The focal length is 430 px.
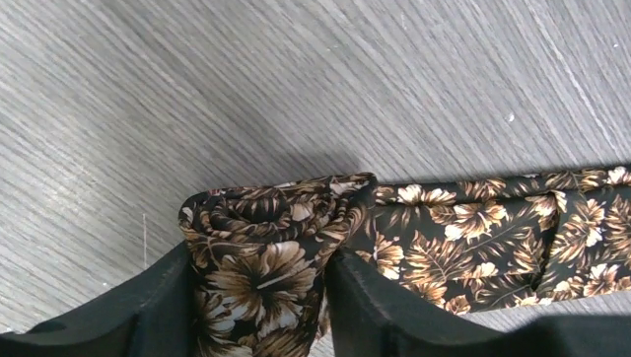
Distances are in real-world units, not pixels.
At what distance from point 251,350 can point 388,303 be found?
0.048 m

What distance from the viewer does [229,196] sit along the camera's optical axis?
13.0 cm

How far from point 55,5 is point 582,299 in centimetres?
25.7

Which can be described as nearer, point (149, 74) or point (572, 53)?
point (149, 74)

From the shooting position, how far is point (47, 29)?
0.371ft

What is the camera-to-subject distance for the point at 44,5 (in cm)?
11.1

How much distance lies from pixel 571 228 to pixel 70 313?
18.8 cm

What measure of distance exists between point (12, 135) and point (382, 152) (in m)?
0.122

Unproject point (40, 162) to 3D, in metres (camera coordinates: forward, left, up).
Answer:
(0.122, 0.084, 0.005)

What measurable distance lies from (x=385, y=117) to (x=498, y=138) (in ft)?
0.166

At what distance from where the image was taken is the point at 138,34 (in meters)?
0.122

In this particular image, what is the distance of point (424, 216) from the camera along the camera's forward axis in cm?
16.2

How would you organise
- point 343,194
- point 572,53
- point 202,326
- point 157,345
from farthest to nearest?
point 572,53
point 343,194
point 202,326
point 157,345

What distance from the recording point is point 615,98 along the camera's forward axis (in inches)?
7.44

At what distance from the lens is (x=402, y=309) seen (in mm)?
86

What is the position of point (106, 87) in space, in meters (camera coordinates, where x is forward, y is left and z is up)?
(0.123, 0.062, 0.027)

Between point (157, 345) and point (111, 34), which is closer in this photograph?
point (157, 345)

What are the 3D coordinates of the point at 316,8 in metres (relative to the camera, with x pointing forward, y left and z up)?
(0.137, 0.000, 0.053)

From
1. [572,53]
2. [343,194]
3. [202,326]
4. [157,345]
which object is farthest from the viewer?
[572,53]

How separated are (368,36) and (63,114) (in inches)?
3.91

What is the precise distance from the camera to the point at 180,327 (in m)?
0.104

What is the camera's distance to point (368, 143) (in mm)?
158
